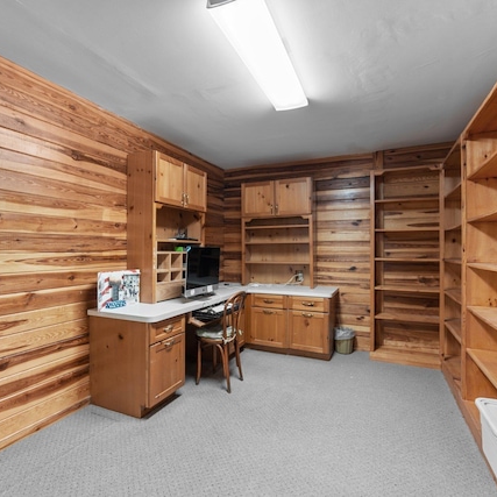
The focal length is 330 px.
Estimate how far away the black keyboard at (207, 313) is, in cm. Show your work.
Opposite edges: (192, 317), (223, 309)
True span ≈ 30.9 cm
Span in the image = sqrt((223 - 192)^2 + (317 - 309)^2) = 32 px
Depth = focal length * true span / span in the image = 330 * 30.9 / 32 = 318.7 cm
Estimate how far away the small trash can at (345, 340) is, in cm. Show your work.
Opposite edges: (344, 326), (344, 354)
True span ≈ 34.5 cm
Span in the image = 354 - 326 = 28 px
Depth = focal length * true span / span in the image = 330 * 34.5 / 28 = 406.6 cm
